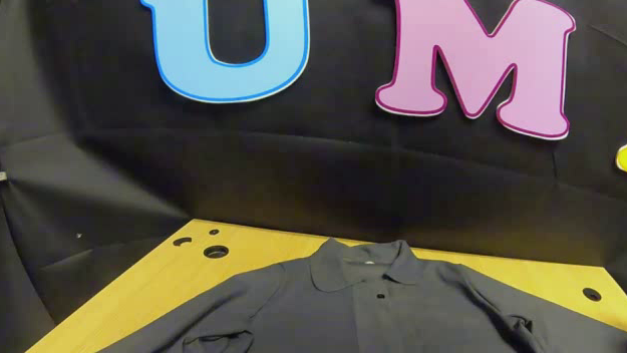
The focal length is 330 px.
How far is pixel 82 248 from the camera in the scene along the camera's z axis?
0.654 metres

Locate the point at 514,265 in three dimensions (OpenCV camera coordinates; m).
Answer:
(0.452, 0.195, 0.587)

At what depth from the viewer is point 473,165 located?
1.703 ft

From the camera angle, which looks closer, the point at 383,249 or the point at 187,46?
the point at 187,46

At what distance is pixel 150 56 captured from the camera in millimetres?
539

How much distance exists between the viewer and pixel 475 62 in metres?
0.427

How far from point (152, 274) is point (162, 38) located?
52.0 cm

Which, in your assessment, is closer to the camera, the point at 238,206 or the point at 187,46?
the point at 187,46

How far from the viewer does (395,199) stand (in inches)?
23.45

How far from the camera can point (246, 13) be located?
477 millimetres

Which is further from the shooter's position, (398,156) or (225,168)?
(225,168)

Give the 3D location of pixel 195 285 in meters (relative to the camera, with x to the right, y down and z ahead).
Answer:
(-0.207, 0.213, 0.504)

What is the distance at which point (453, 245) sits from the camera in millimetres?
624

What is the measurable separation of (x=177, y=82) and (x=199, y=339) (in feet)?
1.666

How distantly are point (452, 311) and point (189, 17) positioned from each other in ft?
2.375

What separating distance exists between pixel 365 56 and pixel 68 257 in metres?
0.837

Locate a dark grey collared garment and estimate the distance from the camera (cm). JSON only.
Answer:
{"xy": [329, 345], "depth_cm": 36.5}

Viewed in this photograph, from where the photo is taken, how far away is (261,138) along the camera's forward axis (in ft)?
1.918

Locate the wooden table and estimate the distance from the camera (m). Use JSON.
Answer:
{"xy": [138, 305], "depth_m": 0.431}
